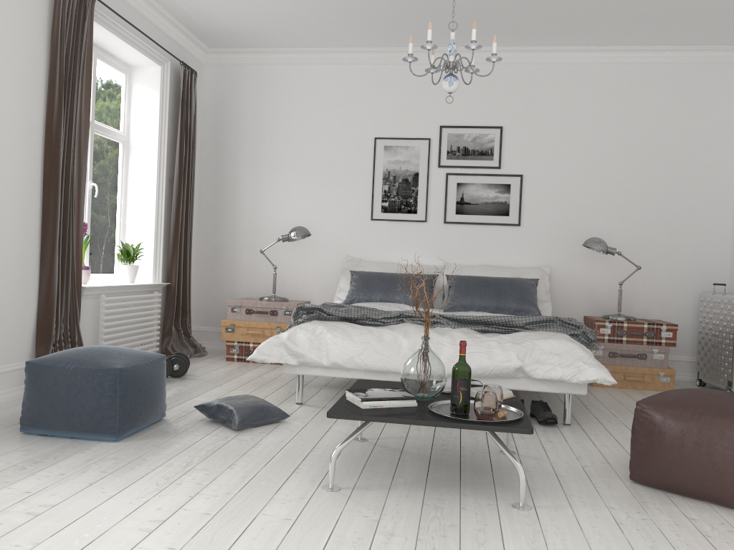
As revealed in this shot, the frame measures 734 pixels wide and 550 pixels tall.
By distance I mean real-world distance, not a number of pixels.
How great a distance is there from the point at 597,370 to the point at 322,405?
1692 millimetres

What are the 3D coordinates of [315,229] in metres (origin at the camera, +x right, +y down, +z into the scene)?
(-0.51, -0.45, 6.32)

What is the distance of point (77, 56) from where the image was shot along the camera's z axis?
4.25 metres

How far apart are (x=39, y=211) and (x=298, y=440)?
2310mm

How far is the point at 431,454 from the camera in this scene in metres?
3.35

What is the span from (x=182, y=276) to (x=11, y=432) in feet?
9.38

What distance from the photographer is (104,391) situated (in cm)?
306

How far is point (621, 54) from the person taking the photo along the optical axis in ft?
19.2

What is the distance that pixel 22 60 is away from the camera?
12.7ft

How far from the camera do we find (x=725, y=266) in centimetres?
577

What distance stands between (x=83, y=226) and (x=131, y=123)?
4.42 ft

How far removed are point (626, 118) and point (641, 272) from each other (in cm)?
143

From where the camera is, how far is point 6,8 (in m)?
3.71

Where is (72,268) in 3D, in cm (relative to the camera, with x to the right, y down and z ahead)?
(-200, -5, 431)

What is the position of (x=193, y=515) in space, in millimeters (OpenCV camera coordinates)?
(-612, 852, 2246)

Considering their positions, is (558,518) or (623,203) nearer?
(558,518)

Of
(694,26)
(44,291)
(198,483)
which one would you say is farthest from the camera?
(694,26)

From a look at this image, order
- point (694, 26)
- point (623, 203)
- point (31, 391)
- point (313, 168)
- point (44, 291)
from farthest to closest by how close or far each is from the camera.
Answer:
point (313, 168) > point (623, 203) > point (694, 26) > point (44, 291) > point (31, 391)

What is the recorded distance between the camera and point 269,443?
3184 millimetres

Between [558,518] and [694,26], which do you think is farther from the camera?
[694,26]

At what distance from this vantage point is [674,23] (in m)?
5.23

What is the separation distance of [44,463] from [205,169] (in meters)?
4.22
